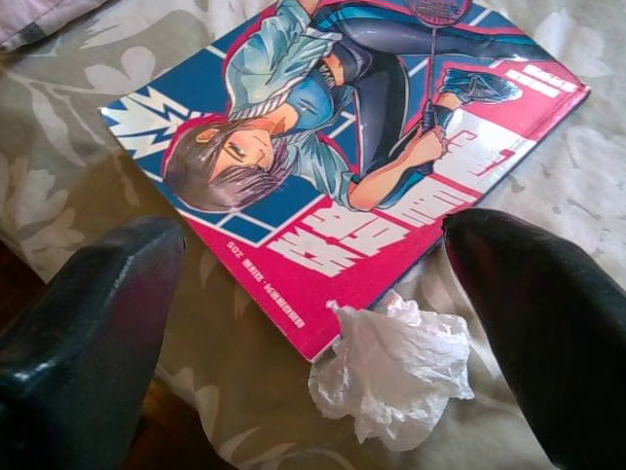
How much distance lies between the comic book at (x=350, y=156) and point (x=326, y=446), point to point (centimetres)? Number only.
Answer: 13.9
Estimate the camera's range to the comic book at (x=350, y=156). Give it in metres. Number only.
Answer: 0.208
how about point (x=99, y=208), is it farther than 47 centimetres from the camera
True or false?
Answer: False.
